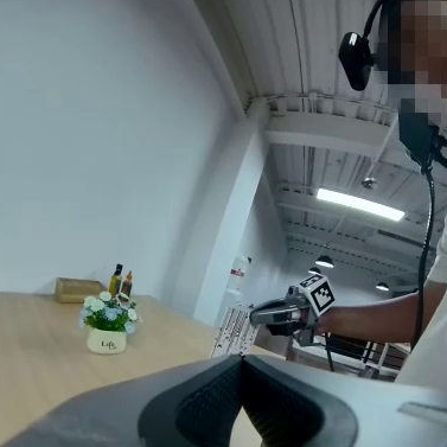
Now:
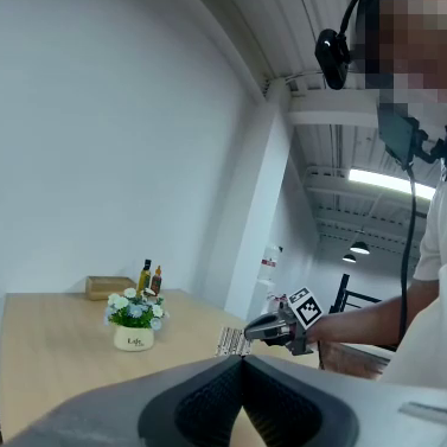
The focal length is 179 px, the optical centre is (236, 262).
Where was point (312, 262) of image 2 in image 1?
[279, 274]
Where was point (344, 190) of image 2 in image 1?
[312, 207]
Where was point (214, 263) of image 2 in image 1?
[184, 271]
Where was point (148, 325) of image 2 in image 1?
[123, 328]
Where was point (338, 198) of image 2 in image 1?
[306, 214]
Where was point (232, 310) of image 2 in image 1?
[201, 318]
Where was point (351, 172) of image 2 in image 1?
[319, 191]
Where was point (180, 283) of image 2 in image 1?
[150, 290]
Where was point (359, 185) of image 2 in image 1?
[327, 203]
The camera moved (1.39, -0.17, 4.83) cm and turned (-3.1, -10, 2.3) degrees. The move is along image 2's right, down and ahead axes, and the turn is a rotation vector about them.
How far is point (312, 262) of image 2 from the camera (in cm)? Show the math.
Match in image 1: (279, 274)
Lens distortion: small
With the camera's turn undone = (279, 274) rotated by (3.1, 10, -2.3) degrees = (314, 262)
Shift in x = 314 - 312 = 2 px, too small to triangulate
Depth by eye ≈ 434.0 cm
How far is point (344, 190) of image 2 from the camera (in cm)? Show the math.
Match in image 1: (312, 207)
Lens distortion: too large to triangulate
Depth by eye ≈ 283.2 cm
